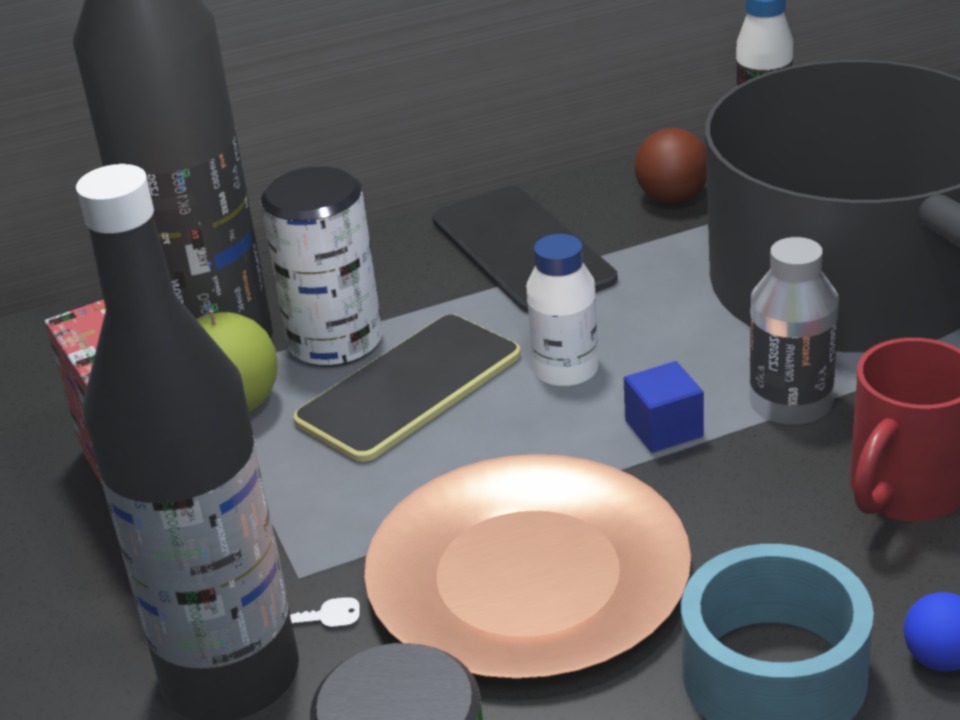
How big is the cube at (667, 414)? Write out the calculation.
Actual size: about 4.8 cm
Edge pixels: (653, 368), (676, 444)
Size in pixels = sqrt((676 - 653)^2 + (444 - 368)^2) = 79 px
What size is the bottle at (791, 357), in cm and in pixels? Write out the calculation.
Actual size: about 11.8 cm
Edge pixels: (789, 424), (797, 237)
Size in pixels = sqrt((797 - 789)^2 + (424 - 237)^2) = 187 px
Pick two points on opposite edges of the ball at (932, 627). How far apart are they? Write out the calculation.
Actual size: about 3.7 cm
Edge pixels: (932, 594), (932, 668)
Size in pixels = 668 - 594 = 74 px
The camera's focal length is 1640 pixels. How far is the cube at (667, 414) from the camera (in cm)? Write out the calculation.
Depth = focal length * actual size / size in pixels = 1640 * 4.8 / 79 = 99.6 cm
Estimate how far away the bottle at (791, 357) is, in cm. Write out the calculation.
Depth = focal length * actual size / size in pixels = 1640 * 11.8 / 187 = 103.5 cm
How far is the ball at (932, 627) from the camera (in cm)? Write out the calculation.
Depth = focal length * actual size / size in pixels = 1640 * 3.7 / 74 = 82.0 cm
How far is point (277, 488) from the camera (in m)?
1.005
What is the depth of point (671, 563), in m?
0.903
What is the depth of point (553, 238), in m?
1.039
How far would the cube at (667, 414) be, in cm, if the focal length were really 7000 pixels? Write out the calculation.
Depth = focal length * actual size / size in pixels = 7000 * 4.8 / 79 = 425.3 cm
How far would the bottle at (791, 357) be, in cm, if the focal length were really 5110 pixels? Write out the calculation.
Depth = focal length * actual size / size in pixels = 5110 * 11.8 / 187 = 322.4 cm
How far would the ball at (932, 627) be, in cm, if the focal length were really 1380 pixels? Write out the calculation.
Depth = focal length * actual size / size in pixels = 1380 * 3.7 / 74 = 69.0 cm
